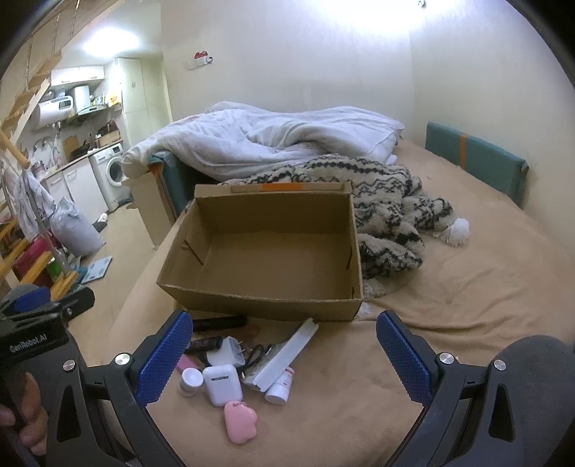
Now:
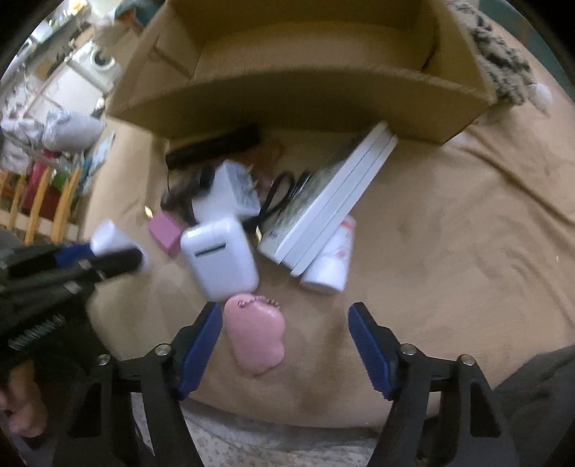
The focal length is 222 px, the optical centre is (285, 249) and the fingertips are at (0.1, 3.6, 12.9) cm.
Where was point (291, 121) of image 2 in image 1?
[264, 315]
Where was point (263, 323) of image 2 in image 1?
[245, 415]
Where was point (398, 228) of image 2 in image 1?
[320, 371]
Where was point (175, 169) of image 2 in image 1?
[196, 331]
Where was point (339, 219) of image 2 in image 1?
[283, 368]
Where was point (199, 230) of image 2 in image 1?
[213, 368]
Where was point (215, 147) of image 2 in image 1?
[220, 324]
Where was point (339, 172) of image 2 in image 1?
[284, 347]
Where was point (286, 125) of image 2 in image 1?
[261, 316]
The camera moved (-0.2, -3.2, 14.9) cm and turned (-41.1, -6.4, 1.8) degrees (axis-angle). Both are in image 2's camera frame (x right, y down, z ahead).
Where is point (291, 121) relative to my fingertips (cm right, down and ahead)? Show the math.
Match in image 1: (264, 315)
Lens distortion: too large to triangulate
Depth: about 15.8 cm
Right of the camera: about 0.5 cm
Down from the camera: about -10.4 cm
From the fingertips = (right, down, depth) - fingertips = (0.5, -10.4, 15.8) - (0.1, 3.6, 12.9) = (0.4, -14.0, 2.9) cm
Is that point where the fingertips would close? no
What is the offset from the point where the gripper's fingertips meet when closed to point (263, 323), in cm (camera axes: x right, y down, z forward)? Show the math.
Match in image 1: (245, 415)
Lens distortion: too large to triangulate
Depth: about 12.6 cm
Right of the camera: about -1.4 cm
Down from the camera: about 4.4 cm
From the fingertips = (right, down, depth) - fingertips = (-1.4, 4.4, 12.6) - (0.1, 3.6, 12.9) = (-1.5, 0.8, -0.3) cm
Is that point where the fingertips would close? yes
